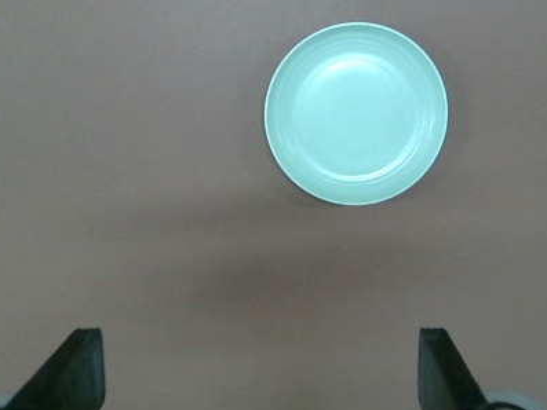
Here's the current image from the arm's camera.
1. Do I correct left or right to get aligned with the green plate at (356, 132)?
right
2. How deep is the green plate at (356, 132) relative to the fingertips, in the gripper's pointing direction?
about 43.5 cm
